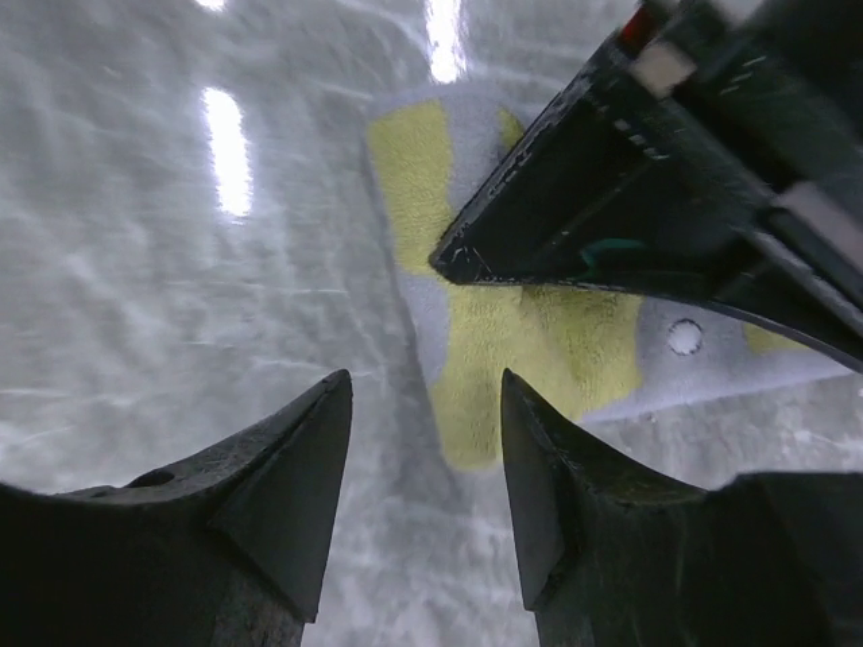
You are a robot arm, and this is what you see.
<question>How far left/right must the TCP travel to sit in line with the towel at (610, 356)? In inches, please.</question>
<answer>3 to the right</answer>
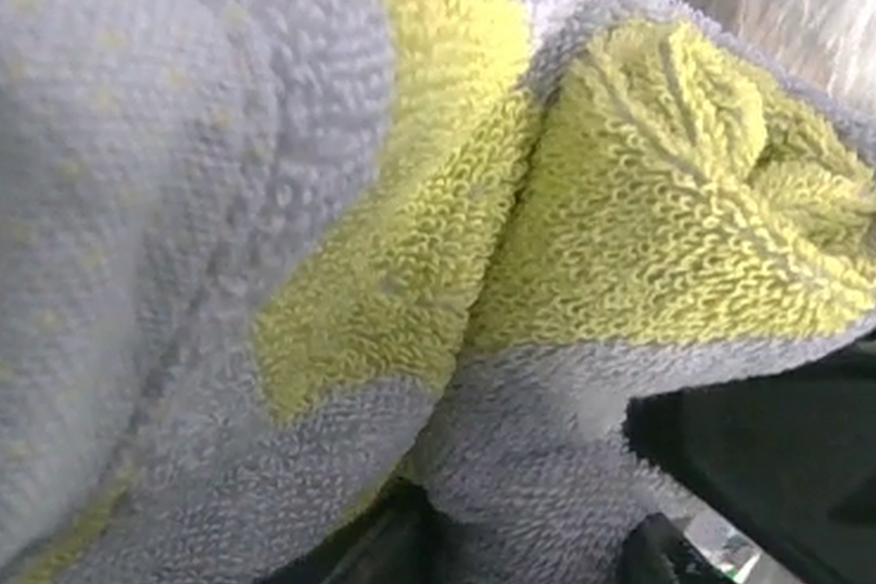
<question>How far left/right must the TCP travel to sit in line with the towel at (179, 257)? In inches, please.</question>
<answer>1 to the left</answer>
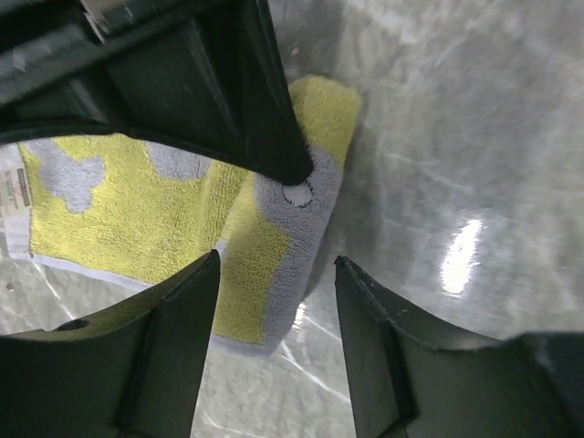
<question>How far left/right must the TCP travel to sit in line with the towel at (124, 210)? In inches, please.</question>
<answer>4 to the left</answer>
